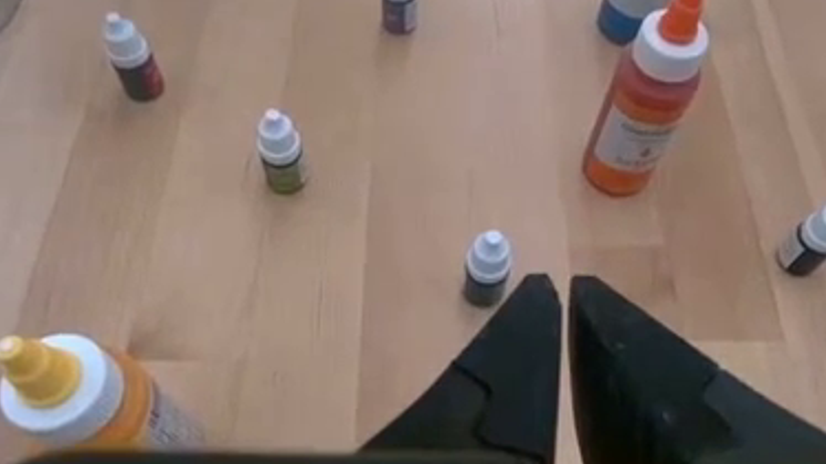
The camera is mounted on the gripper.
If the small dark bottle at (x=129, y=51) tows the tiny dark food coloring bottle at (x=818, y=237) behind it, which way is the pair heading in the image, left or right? Left.
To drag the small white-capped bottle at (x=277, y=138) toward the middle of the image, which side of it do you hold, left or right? Right.
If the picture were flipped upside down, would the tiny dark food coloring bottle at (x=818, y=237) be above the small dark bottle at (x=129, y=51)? Yes.
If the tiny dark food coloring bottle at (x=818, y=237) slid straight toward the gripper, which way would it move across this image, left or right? Left.
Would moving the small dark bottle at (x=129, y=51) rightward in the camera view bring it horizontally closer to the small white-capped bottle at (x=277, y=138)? Yes.
